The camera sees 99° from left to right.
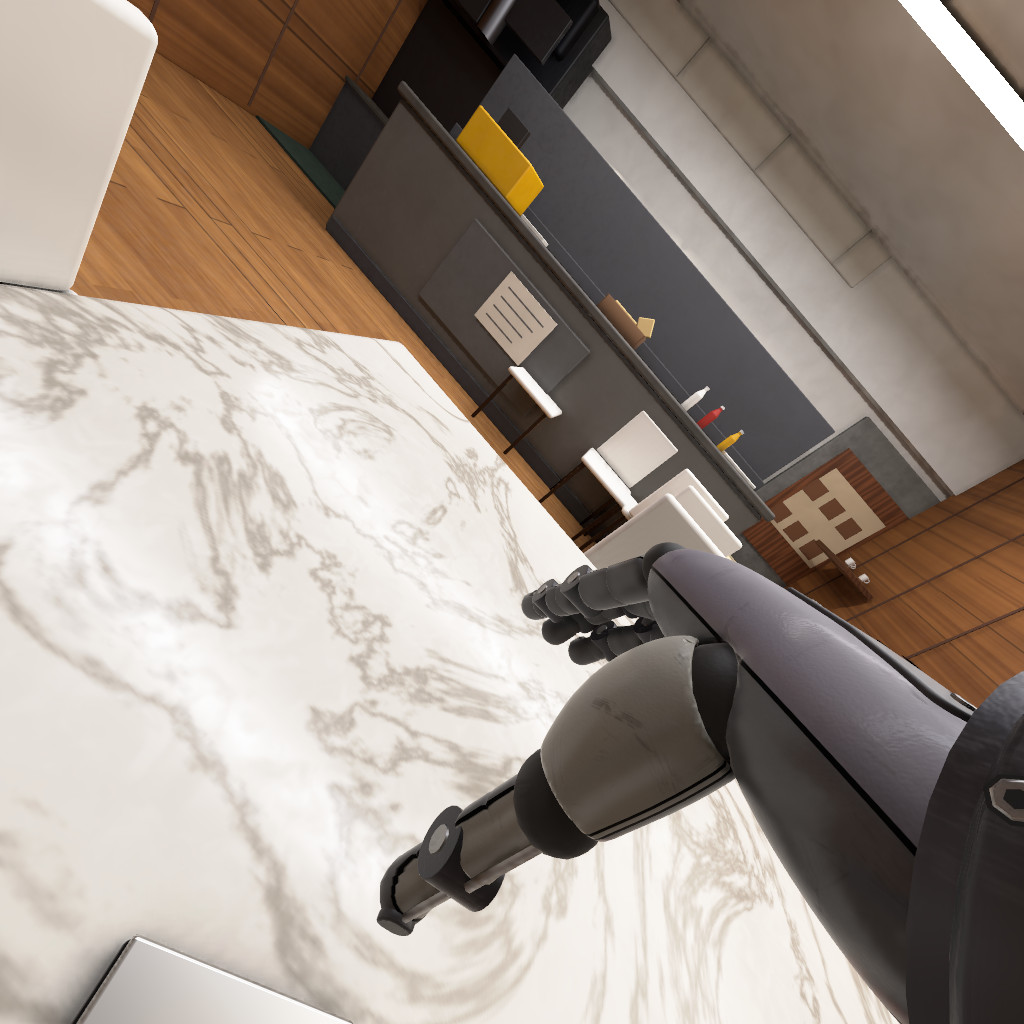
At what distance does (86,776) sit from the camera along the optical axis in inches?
9.44

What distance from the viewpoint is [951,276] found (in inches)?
135.39

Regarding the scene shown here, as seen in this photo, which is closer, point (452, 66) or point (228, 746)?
point (228, 746)

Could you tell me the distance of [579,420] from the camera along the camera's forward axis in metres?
3.281

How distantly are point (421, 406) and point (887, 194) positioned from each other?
15.057 ft

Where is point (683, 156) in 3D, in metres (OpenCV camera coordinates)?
(1.621, -3.360, 4.128)

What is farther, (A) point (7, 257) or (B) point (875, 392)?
(B) point (875, 392)

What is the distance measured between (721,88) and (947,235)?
7.570ft

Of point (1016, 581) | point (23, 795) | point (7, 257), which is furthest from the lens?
point (1016, 581)

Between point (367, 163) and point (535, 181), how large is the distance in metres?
1.249

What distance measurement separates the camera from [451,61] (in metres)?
4.241

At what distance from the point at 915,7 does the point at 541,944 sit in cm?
401.0

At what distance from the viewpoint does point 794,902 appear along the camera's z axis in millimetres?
706

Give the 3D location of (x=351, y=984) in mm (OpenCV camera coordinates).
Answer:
(-97, 287, 265)

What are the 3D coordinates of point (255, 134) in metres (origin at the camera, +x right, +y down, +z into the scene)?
(-2.137, -3.145, 3.639)

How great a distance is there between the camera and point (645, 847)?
0.531m

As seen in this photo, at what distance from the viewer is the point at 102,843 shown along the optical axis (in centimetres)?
22.9

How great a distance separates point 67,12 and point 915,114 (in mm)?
4188

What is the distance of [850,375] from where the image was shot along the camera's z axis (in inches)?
168.44

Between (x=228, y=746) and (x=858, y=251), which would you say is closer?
(x=228, y=746)

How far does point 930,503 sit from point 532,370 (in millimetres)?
4284

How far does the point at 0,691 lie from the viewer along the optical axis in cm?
23.6

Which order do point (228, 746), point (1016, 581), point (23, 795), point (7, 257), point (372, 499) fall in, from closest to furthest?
point (23, 795) → point (228, 746) → point (372, 499) → point (7, 257) → point (1016, 581)
